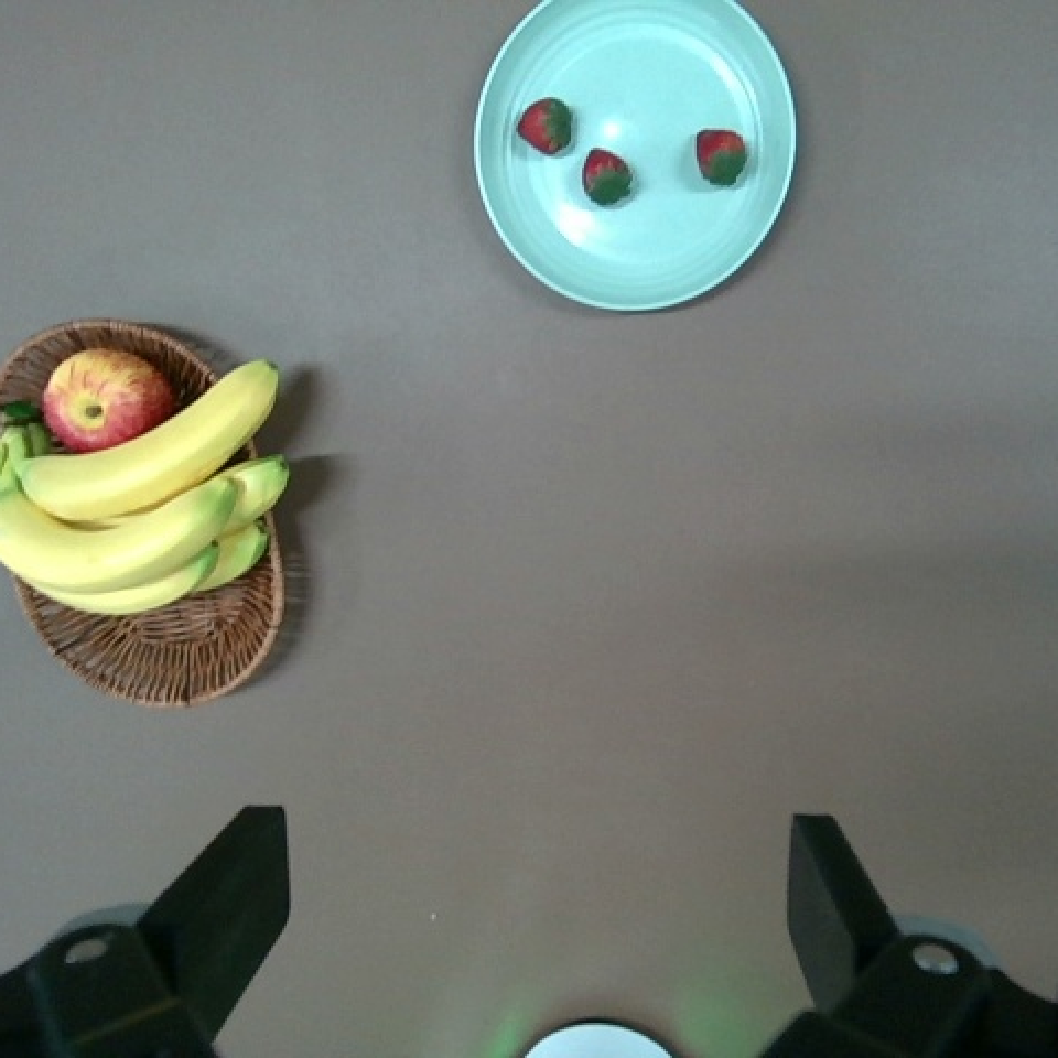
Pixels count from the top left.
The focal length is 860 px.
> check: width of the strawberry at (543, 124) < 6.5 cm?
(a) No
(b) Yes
b
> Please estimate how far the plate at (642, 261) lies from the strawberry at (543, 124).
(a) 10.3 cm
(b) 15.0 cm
a
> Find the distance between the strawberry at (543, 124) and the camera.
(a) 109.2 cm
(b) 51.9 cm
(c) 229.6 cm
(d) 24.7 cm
b
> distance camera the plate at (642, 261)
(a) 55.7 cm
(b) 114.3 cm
a
